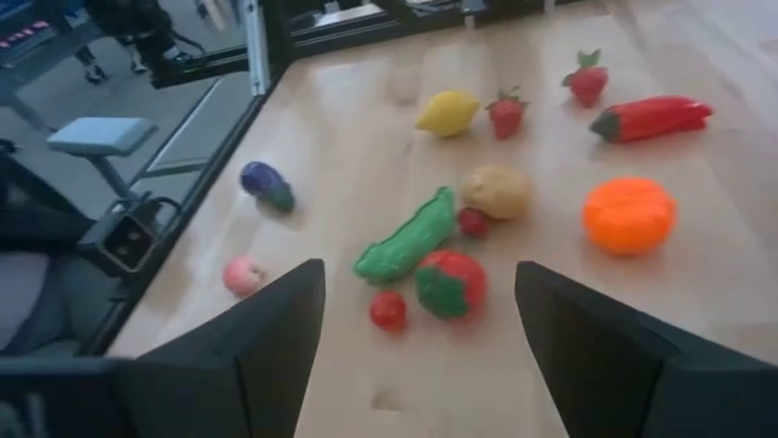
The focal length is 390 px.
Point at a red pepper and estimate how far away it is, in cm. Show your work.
Pixel: (663, 114)
Endpoints: (648, 99), (654, 135)
Size in pixels = sqrt((654 - 648)^2 + (135 - 99)^2) = 36 px
Physical size ≈ 3.0 cm
Distance from the camera = focal length * physical size / size in pixels = 390 * 3.0 / 36 = 32.5 cm
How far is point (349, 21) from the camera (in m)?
0.658
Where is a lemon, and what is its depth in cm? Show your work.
Pixel: (446, 116)
Endpoints: (436, 134), (460, 91)
Size in pixels = sqrt((460 - 436)^2 + (134 - 91)^2) = 49 px
Physical size ≈ 4.7 cm
Distance from the camera = focal length * physical size / size in pixels = 390 * 4.7 / 49 = 37.4 cm
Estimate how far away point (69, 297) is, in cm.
60.4
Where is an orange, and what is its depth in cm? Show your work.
Pixel: (630, 214)
Endpoints: (629, 178), (629, 254)
Size in pixels = 254 - 178 = 76 px
Physical size ≈ 5.0 cm
Distance from the camera = focal length * physical size / size in pixels = 390 * 5.0 / 76 = 25.7 cm
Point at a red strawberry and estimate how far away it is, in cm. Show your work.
Pixel: (587, 80)
Endpoints: (576, 98), (600, 54)
Size in pixels = sqrt((600 - 576)^2 + (98 - 54)^2) = 50 px
Physical size ≈ 4.7 cm
Distance from the camera = focal length * physical size / size in pixels = 390 * 4.7 / 50 = 36.7 cm
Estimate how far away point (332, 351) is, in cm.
27.0
